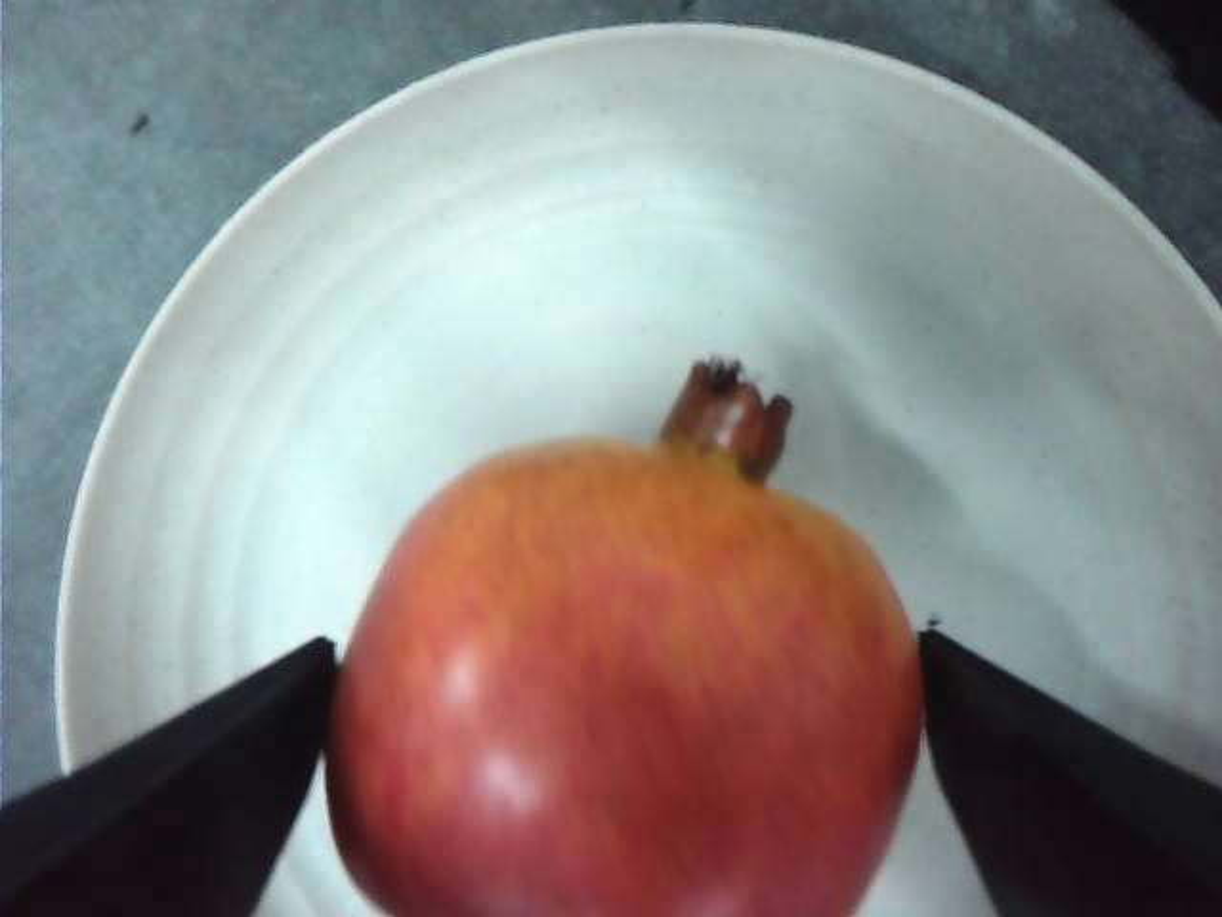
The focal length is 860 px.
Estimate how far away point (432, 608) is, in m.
0.09
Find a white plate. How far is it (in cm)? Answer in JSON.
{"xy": [503, 262], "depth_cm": 16.4}
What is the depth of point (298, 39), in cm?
18.0
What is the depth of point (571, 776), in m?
0.08
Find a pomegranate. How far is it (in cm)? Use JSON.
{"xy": [631, 688], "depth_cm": 8.7}
